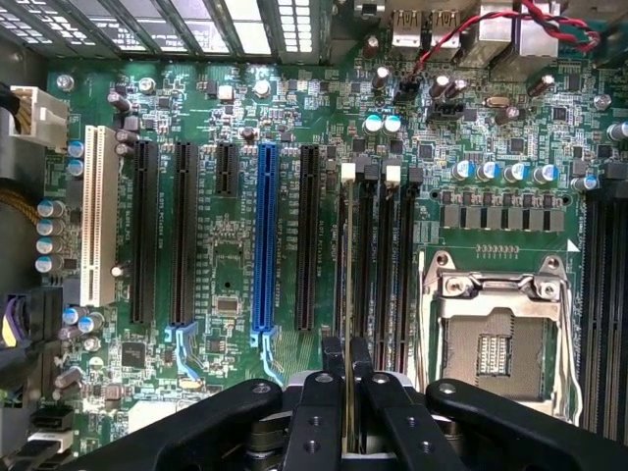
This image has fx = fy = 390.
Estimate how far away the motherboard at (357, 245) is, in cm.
19.3
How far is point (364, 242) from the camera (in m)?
0.190
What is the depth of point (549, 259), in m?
0.192
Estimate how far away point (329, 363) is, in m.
0.131
